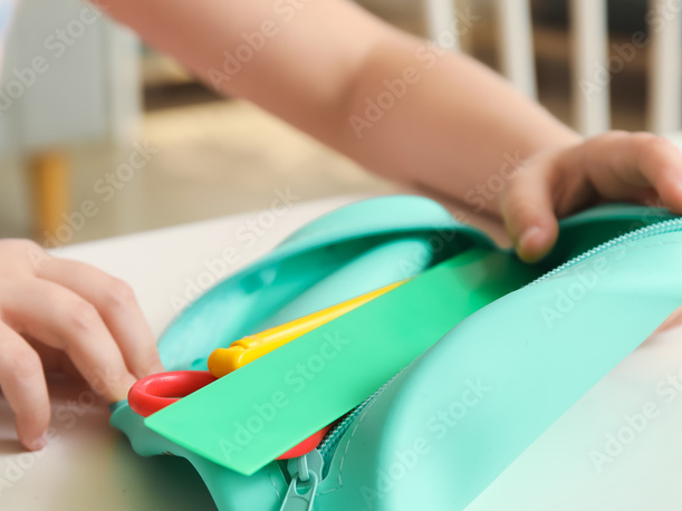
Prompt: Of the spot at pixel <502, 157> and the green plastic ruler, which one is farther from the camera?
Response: Looks like the spot at pixel <502, 157>.

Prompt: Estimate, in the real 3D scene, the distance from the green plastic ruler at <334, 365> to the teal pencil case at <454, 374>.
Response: It comes to 4.2 centimeters.

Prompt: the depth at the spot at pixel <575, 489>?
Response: Depth: 43.7 centimeters.

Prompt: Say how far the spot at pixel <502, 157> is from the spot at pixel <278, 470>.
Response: Estimated: 24.6 centimeters.

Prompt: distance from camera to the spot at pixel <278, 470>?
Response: It's 40.0 centimeters away.

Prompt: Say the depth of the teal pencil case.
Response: Its depth is about 40.4 centimeters.

